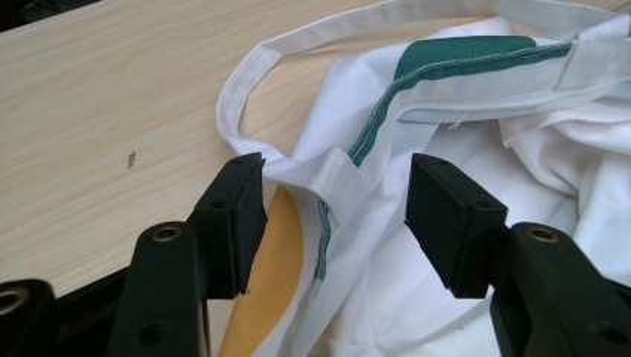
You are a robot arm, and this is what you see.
The white strap at column 246, row 73 sits 28.0 centimeters from the camera.
The camera sees the white cloth bag at column 475, row 140 at a depth of 25.7 centimeters.
The white cloth bag at column 475, row 140 and the spot at column 301, row 76 are 15.9 centimeters apart.
The estimated distance from the white strap at column 246, row 73 to the spot at column 140, row 333 is 26.0 centimeters.
In the real scene, the spot at column 380, row 171 and the spot at column 472, row 264 are separated by 8.7 centimeters, point to point.
The distance between the camera and the spot at column 472, row 264 comes out to 8.2 centimeters.
The estimated depth of the spot at column 555, row 18 from the camera is 20.9 centimeters.
